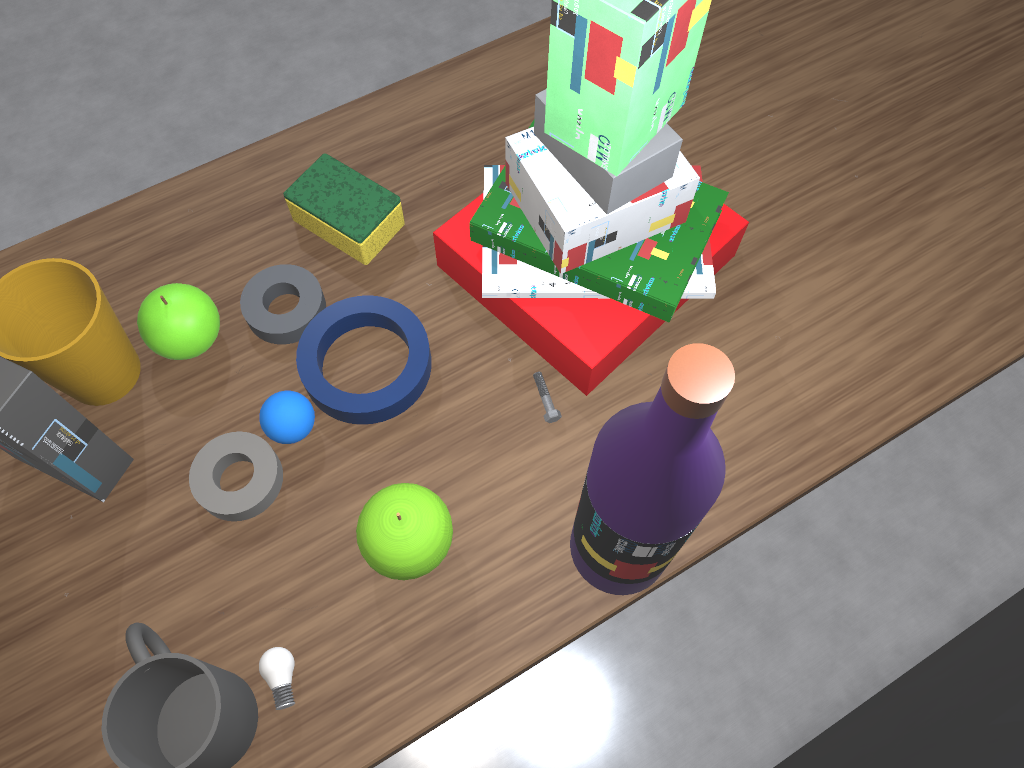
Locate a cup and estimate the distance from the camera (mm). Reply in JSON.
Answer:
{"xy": [55, 319], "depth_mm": 670}

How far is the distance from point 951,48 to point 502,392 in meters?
0.62

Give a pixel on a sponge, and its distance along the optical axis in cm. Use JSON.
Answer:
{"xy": [345, 208], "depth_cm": 72.9}

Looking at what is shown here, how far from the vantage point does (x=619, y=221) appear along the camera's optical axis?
2.029 ft

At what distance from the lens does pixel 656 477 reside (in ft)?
1.42

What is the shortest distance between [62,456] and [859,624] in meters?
1.18

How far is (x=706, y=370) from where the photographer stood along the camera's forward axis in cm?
37.1

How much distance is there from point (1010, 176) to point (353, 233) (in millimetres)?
626

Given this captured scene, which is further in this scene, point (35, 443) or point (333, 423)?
point (333, 423)

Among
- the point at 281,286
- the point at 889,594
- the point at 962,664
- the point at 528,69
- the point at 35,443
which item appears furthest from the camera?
the point at 889,594

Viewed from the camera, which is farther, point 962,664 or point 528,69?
point 962,664

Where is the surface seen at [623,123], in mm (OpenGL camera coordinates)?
(70, 163, -520)

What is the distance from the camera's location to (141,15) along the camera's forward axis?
1.89 m

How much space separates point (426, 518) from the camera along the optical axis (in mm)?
587

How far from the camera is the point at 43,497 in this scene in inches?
25.83

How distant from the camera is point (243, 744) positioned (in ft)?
1.85

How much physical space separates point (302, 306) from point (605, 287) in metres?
0.26

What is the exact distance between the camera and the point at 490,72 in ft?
2.80

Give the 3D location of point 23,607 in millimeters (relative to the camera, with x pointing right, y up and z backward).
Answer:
(-364, -167, -619)
